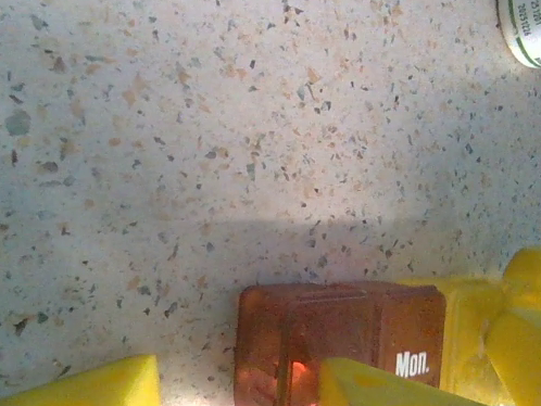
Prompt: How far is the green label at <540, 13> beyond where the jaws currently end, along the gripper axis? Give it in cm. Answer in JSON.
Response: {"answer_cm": 10.8}

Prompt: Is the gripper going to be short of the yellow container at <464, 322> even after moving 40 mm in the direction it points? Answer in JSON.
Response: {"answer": false}

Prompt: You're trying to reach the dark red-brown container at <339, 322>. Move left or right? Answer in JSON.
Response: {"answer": "right"}

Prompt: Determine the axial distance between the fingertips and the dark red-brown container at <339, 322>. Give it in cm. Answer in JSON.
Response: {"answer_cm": 1.0}

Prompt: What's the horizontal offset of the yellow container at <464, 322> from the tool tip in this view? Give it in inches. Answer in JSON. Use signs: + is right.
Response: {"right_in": 2.5}

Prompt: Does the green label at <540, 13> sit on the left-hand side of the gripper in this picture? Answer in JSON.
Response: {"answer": false}

